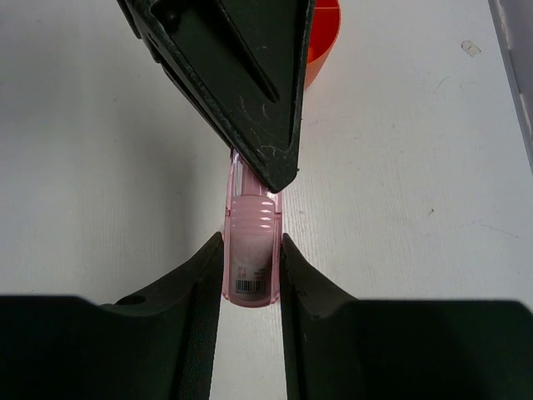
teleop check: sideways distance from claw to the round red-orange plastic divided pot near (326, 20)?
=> Right: 7.2 cm
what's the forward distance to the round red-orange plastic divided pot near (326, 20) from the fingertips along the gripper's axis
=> Roughly 31.2 cm
